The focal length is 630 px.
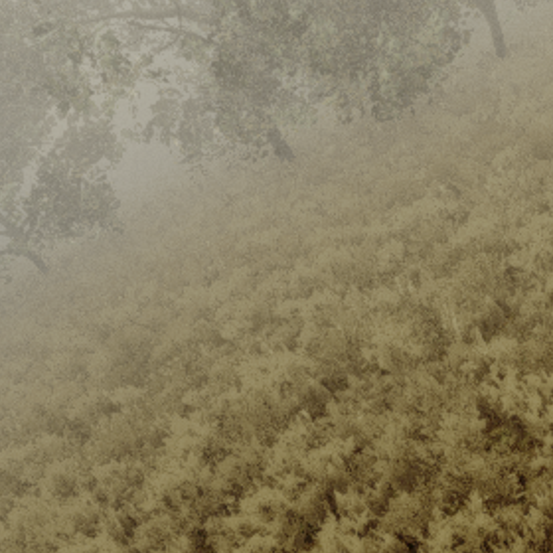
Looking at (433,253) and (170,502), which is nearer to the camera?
(170,502)

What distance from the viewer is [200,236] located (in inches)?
652

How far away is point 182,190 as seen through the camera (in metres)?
26.6

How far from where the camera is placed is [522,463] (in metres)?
4.13

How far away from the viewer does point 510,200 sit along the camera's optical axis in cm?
792

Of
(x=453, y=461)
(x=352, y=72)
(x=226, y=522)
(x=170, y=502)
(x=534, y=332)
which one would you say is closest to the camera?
(x=453, y=461)

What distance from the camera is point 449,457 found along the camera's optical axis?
4430mm

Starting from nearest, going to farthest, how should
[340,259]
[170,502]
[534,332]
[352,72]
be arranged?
[534,332]
[170,502]
[340,259]
[352,72]

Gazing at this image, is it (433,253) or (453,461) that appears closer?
(453,461)

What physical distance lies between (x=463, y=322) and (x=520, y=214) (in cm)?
238

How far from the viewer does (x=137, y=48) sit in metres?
23.6

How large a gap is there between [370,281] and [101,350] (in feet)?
19.1

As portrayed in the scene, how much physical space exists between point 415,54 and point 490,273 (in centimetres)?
871

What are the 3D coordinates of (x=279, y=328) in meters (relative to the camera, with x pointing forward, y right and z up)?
(8.58, 0.09, -0.72)

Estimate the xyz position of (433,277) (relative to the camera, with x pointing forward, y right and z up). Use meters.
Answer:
(7.55, 1.95, -0.02)

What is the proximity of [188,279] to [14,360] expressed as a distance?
4.36 meters

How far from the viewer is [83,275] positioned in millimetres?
20930

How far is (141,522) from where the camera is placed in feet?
21.8

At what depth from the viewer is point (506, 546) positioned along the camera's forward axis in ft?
12.2

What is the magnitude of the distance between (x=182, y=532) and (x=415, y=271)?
4386 millimetres

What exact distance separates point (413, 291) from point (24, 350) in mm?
11368

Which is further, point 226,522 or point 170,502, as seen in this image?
point 170,502

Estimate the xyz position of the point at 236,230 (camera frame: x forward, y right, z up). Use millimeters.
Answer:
(15133, -826, 1041)
